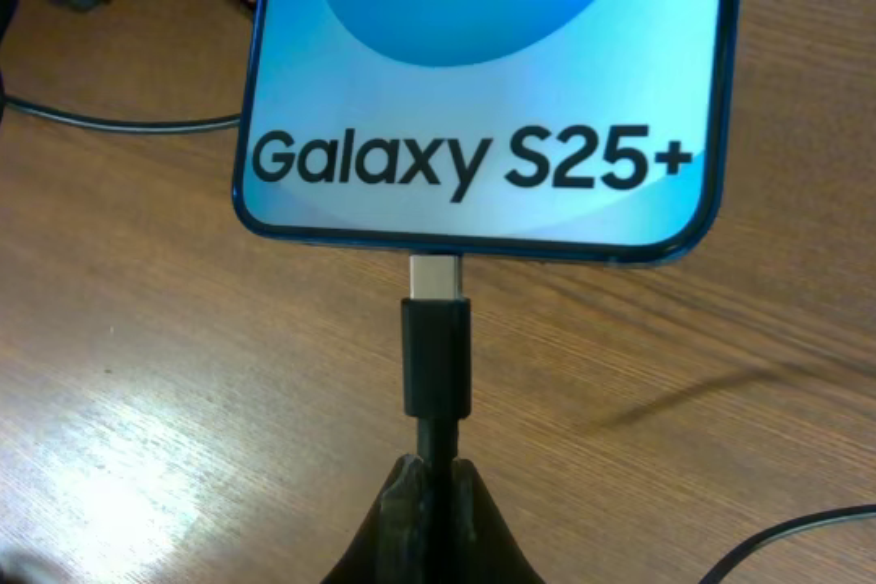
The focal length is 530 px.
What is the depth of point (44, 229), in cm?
42.9
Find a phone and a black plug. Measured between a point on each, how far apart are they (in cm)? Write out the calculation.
Phone: pixel (480, 114), depth ≈ 8.0 cm
Black plug: pixel (435, 357), depth ≈ 9.0 cm
Offset in the image plane ≈ 3.9 cm
Depth offset = 9.0 − 8.0 = 1.0 cm
Straight-line distance = √(offset in the image plane² + depth offset²) = √(3.9² + 1.0²) = 4.0 cm
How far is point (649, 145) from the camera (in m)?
0.072
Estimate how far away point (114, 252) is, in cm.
40.3
